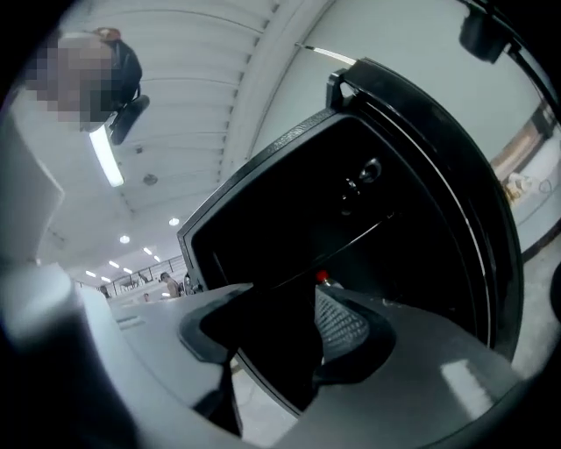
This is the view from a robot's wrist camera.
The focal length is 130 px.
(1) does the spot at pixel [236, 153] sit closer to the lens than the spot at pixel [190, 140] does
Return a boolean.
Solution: False
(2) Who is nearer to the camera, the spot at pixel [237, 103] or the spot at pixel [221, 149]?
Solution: spot at pixel [237, 103]
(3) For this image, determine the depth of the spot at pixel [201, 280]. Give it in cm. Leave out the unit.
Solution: 18
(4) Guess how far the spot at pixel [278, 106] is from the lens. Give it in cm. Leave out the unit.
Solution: 129
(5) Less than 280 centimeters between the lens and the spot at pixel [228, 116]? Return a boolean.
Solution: True
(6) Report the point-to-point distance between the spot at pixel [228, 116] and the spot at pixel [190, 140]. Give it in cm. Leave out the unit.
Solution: 64
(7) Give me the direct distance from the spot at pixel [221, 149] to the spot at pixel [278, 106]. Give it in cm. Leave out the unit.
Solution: 120
